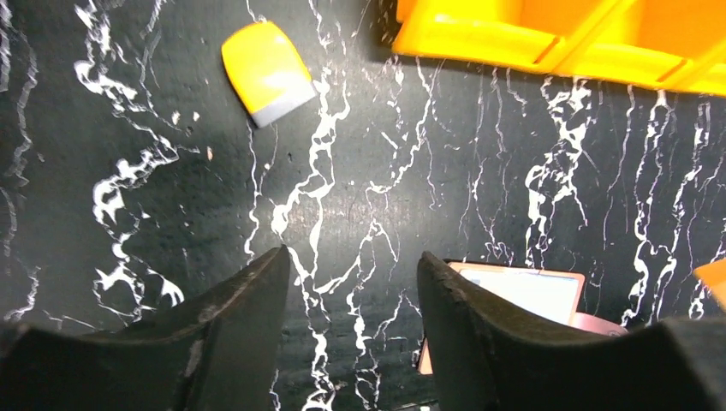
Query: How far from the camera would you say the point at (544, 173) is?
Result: ~32.0 centimetres
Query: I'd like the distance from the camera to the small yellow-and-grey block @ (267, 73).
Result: ~21.5 centimetres
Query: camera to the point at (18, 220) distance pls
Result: ~21.5 centimetres
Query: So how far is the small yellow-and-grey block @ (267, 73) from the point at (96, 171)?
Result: ~12.0 centimetres
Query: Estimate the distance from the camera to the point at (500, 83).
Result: ~28.7 centimetres
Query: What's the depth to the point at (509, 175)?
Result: ~31.0 centimetres
